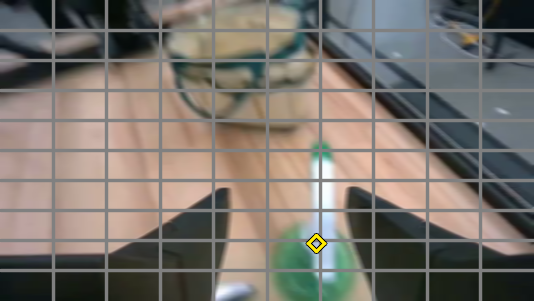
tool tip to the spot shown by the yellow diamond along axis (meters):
0.051
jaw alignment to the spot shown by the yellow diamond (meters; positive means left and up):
[-0.024, -0.065]
